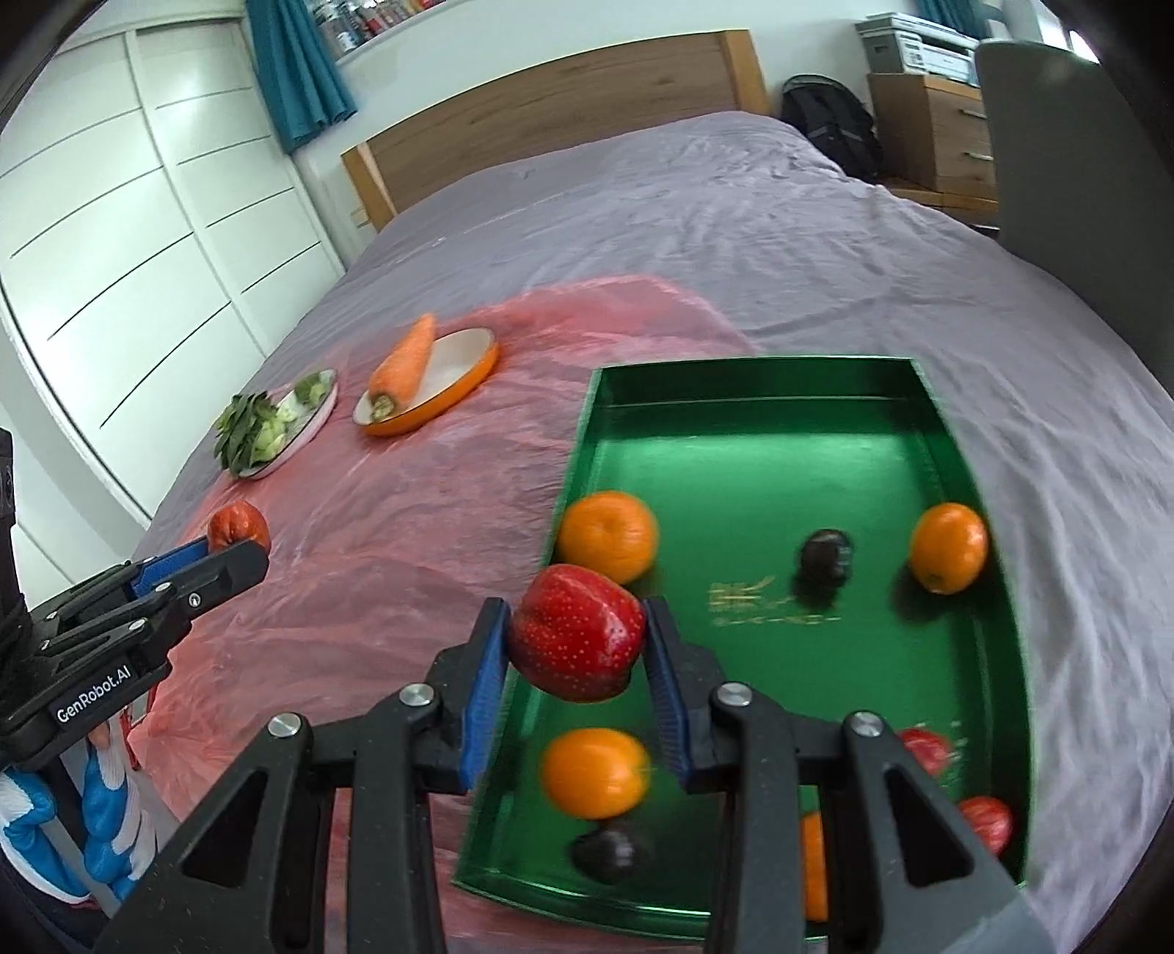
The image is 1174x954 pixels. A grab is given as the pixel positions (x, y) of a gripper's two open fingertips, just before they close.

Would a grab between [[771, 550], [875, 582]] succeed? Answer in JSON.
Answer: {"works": true}

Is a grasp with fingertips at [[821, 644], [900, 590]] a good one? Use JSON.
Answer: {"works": false, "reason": "misses"}

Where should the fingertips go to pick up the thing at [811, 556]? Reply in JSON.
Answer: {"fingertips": [[777, 553], [869, 580]]}

